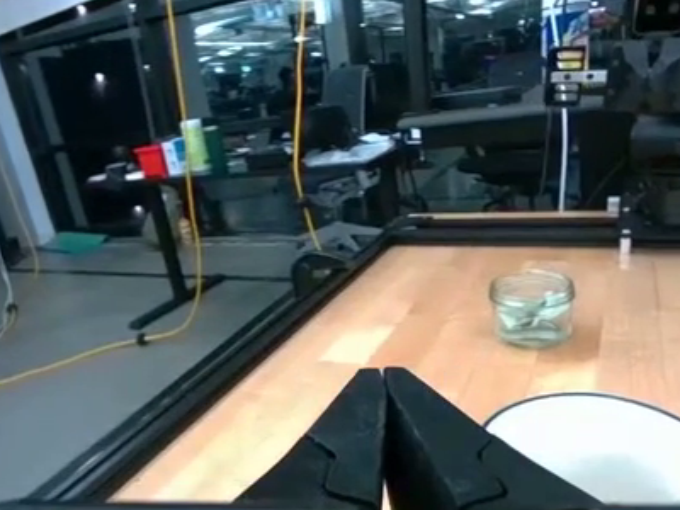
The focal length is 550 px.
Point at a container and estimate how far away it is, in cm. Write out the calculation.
Location: (534, 293)
Endpoints: (493, 309), (572, 309)
Size in the image = 572 - 493 = 79 px
Real size: about 6.6 cm
Depth = focal length * real size / size in the image = 550 * 6.6 / 79 = 45.9 cm
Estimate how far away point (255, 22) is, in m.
3.691
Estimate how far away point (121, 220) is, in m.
4.704
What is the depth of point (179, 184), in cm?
263.9
